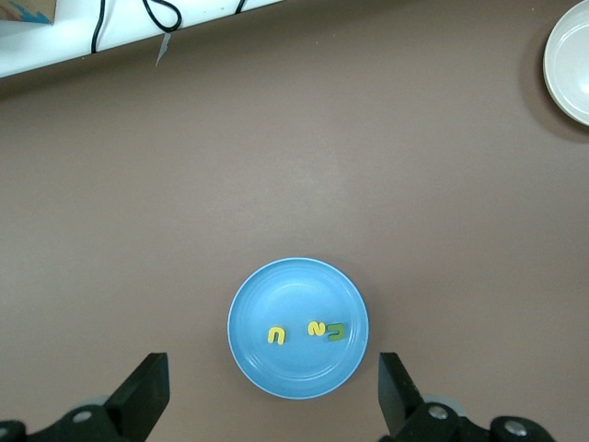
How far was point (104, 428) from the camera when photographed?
0.097 m

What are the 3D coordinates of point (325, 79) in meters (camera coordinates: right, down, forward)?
(0.042, -0.218, 0.533)

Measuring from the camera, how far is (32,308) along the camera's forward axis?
530mm

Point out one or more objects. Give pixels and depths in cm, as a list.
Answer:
- beige-white plate (572, 92): 52.1 cm
- blue plate (295, 289): 51.8 cm

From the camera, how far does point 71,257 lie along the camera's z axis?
1.745 ft

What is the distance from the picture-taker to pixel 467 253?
0.520 metres

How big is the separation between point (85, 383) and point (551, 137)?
30.77 inches

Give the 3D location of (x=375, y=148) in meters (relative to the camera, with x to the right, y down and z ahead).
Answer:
(0.116, -0.113, 0.528)

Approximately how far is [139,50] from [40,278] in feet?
1.236

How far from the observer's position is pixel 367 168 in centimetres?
52.7

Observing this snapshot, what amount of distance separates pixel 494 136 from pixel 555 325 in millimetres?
289

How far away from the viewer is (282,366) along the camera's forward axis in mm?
511

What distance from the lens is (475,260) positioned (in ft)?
1.703

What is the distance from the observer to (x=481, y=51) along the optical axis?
0.530 metres

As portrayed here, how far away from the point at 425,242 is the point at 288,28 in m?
0.382
